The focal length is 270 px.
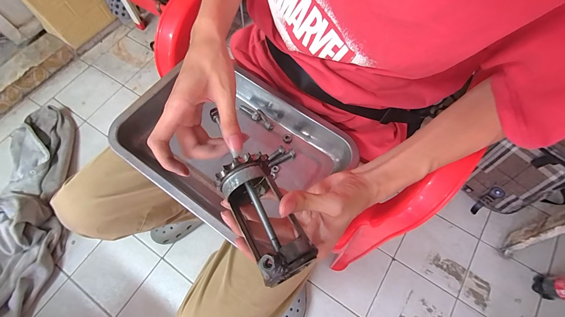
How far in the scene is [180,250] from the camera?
0.878 metres

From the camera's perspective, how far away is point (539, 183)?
2.574 feet

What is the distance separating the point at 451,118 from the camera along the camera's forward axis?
30.2 centimetres

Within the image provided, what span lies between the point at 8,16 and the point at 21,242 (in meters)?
0.957

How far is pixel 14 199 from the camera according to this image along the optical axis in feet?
2.674

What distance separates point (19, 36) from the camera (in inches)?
45.37

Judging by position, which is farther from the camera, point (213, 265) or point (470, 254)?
point (470, 254)

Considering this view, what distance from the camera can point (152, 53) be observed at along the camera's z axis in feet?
4.055

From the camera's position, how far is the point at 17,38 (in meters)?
1.147

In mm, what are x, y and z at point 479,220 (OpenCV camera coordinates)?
(672, 211, 907)

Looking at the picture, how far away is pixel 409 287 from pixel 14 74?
1.738 m

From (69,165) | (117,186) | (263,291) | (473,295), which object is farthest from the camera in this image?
(69,165)

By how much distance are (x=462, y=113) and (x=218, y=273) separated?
357 mm

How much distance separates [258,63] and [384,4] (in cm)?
26.6

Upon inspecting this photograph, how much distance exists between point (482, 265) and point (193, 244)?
37.16 inches

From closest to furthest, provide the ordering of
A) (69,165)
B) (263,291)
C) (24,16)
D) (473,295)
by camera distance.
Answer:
(263,291), (473,295), (69,165), (24,16)

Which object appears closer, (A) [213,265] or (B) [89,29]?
(A) [213,265]

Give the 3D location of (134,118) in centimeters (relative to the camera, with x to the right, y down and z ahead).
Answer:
(-21.6, -5.8, 38.7)

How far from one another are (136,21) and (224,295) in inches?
54.66

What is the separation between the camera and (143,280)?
85.3cm

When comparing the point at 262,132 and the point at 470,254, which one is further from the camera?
the point at 470,254

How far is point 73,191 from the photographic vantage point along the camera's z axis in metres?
0.378

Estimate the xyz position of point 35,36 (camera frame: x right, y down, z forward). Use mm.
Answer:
(-1123, -552, 1205)
